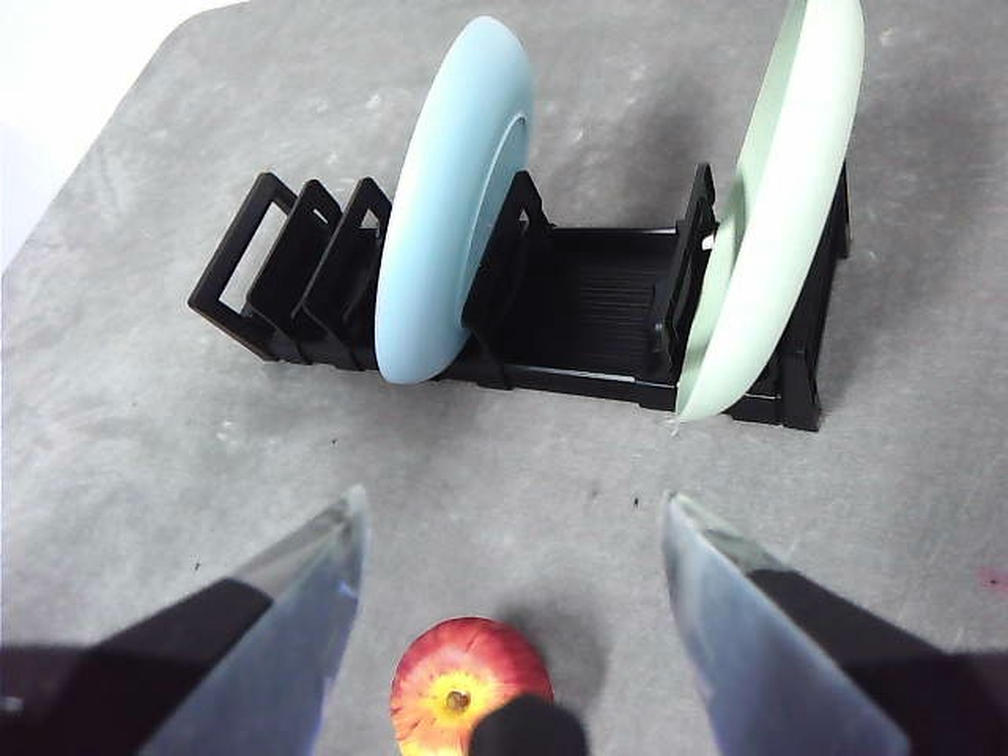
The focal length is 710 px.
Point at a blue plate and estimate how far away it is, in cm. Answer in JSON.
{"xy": [449, 237], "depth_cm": 31.5}
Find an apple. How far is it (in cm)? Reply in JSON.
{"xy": [459, 685], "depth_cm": 31.2}
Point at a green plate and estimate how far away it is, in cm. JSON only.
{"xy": [780, 207], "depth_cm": 22.9}
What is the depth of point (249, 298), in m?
0.467
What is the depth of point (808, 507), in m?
0.341
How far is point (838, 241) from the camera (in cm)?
38.2
